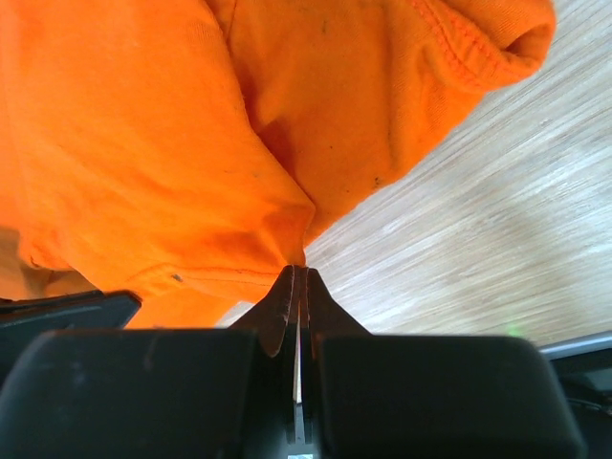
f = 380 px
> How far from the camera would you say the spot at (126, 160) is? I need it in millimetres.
approx. 151mm
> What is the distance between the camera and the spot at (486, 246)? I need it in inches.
approx. 6.4in
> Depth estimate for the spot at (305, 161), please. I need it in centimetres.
approx. 13.9cm
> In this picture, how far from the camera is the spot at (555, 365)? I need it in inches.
approx. 8.2in
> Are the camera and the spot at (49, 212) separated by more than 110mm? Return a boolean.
true
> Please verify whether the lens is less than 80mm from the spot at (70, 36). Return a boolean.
false
